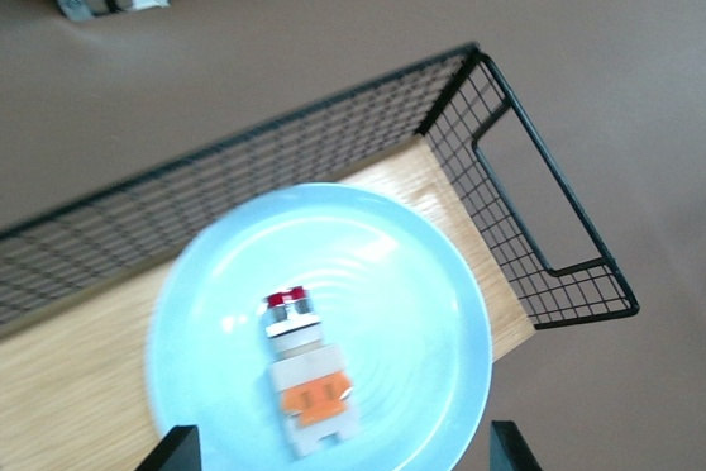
**Question:** Should the hand be moved left or right to match up with the plate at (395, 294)?
**Answer:** right

**Question:** How far is the plate in front of your fingers, counting only the direction they point (millimetres)?
**Answer:** 145

**Question:** State the up/down offset of the plate from the gripper's pointing line in the gripper's frame. Give it in millimetres. Count down as positive.
**Answer:** -21

